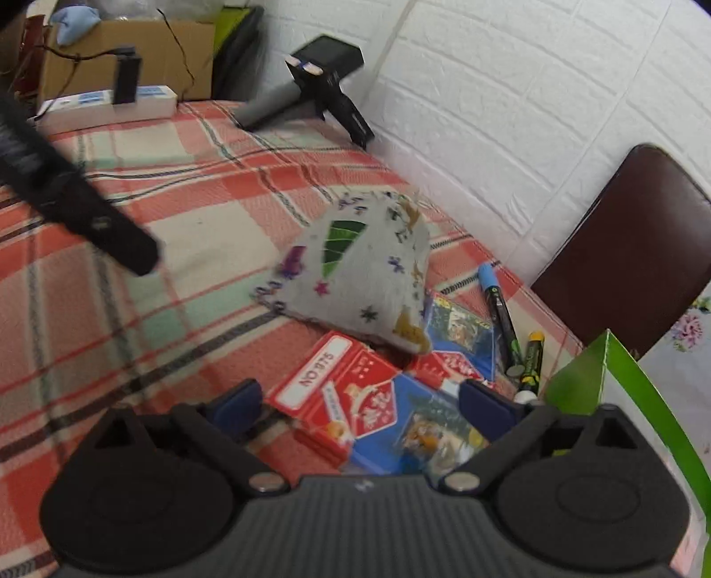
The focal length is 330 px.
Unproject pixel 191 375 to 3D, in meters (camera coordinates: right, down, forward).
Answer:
(-0.081, 0.031, 0.145)

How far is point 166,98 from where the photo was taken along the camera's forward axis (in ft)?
0.937

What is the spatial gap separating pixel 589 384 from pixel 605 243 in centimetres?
22.7

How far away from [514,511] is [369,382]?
115mm

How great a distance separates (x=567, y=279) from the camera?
1.113 feet

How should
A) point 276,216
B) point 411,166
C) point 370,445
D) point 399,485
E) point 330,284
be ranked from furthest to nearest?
point 411,166 → point 276,216 → point 330,284 → point 370,445 → point 399,485

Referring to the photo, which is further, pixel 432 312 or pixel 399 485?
pixel 432 312

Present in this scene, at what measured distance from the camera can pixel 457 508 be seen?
0.162 ft

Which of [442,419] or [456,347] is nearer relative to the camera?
[442,419]

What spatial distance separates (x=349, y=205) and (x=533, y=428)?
178 millimetres

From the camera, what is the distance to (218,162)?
27.9 cm

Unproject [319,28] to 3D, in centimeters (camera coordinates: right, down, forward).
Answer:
(-7.0, -50.2, 43.2)

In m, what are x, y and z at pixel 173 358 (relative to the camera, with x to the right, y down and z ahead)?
(-0.091, 0.024, 0.145)

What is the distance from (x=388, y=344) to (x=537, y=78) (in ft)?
1.212

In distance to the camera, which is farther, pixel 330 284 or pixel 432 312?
pixel 432 312

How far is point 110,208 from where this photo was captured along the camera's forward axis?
0.087 m

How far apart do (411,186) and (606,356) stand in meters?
0.327

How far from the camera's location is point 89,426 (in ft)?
0.341

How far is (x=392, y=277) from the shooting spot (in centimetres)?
18.3

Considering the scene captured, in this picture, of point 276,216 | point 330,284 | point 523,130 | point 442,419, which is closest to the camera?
point 442,419

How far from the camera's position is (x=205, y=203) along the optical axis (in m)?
0.227

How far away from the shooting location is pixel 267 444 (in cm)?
13.7

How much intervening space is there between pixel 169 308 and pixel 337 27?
54.5 cm
